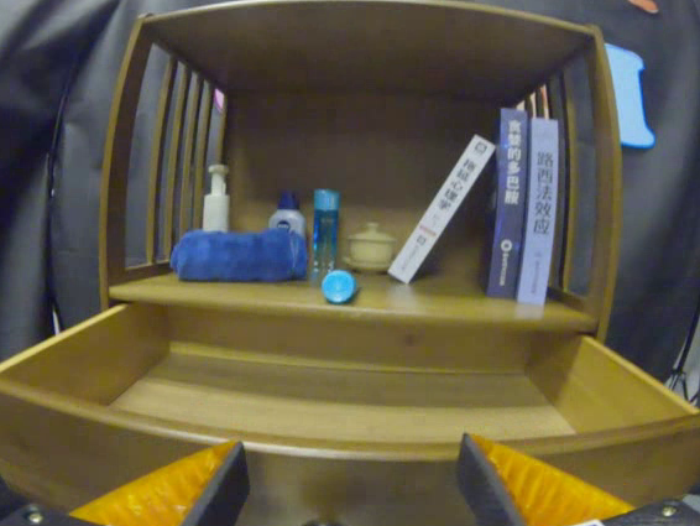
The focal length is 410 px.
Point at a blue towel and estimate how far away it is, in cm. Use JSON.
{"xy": [217, 254], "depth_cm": 45.5}
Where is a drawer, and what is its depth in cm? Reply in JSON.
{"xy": [349, 399], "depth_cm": 42.6}
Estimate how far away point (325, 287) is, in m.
0.382
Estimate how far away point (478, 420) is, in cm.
38.5
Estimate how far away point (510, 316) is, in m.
0.381
